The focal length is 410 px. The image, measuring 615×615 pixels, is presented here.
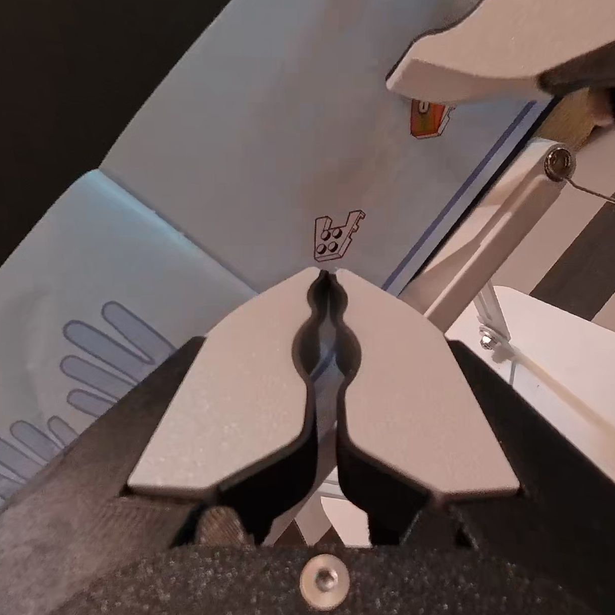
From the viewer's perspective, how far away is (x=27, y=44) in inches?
4.68

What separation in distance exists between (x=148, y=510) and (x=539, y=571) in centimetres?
5.5

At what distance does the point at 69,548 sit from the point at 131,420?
2.2 cm

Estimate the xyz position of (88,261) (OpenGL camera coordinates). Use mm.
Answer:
(-65, 14, -125)

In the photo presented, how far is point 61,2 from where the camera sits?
0.388 ft

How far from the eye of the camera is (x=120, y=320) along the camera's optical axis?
0.420 ft

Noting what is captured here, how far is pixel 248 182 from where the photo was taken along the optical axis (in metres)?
0.134

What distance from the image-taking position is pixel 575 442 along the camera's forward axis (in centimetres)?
23.3

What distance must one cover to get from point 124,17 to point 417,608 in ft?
0.512

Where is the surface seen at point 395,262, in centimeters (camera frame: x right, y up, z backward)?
(3.2, 1.6, -14.5)

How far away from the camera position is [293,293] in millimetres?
111

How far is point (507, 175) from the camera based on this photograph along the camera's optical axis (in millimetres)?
143

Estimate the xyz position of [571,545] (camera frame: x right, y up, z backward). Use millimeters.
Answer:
(37, -33, -55)

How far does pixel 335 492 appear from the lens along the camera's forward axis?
9.32 inches

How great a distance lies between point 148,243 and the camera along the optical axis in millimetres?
131
